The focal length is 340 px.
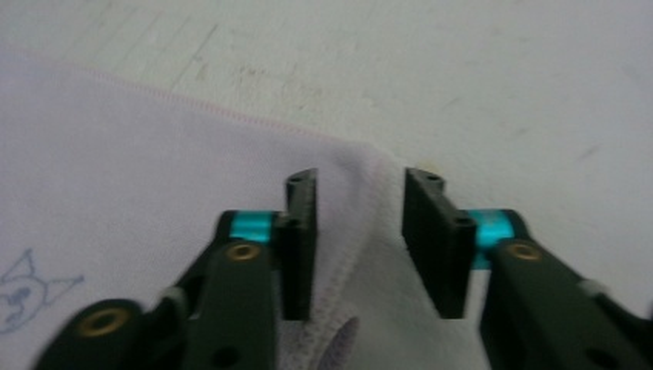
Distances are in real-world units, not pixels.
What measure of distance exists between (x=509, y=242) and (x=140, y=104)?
0.524ft

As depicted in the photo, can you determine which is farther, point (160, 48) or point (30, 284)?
point (160, 48)

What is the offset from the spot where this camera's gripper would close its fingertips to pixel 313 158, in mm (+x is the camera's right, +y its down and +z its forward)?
(-14, -19, 19)

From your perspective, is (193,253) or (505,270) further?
(193,253)

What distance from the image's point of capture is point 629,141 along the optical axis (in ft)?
0.393

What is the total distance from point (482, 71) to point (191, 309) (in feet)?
0.454

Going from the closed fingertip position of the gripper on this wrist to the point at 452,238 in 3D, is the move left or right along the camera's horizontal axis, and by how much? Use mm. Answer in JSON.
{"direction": "right", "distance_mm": 18}

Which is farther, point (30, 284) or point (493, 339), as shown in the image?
point (30, 284)

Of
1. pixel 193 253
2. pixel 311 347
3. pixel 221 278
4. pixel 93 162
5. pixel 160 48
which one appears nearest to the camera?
pixel 221 278

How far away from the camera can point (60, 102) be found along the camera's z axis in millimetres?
164

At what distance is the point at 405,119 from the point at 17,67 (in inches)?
8.20

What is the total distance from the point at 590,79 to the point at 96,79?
0.736 feet

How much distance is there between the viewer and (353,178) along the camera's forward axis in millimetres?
118

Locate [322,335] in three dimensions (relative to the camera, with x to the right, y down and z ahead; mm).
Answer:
(-1, 39, 87)

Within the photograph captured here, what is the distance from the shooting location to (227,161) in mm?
137

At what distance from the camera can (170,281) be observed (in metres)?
0.113

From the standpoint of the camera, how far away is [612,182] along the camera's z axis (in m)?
0.114

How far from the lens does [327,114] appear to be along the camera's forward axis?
0.140m

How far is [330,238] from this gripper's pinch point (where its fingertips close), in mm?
13

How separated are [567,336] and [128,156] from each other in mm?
158

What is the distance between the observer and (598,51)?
0.137 m

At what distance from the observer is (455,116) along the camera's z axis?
5.20 inches

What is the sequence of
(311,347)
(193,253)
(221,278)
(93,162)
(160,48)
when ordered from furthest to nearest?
(160,48), (93,162), (193,253), (311,347), (221,278)

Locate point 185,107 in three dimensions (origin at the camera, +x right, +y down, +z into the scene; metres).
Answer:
(-0.063, -0.036, 0.151)

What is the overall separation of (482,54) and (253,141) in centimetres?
10.5

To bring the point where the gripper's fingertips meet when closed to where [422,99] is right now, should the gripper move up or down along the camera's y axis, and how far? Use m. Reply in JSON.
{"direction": "up", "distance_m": 0.044}

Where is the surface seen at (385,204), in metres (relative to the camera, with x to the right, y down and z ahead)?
(0.022, 0.007, 0.120)
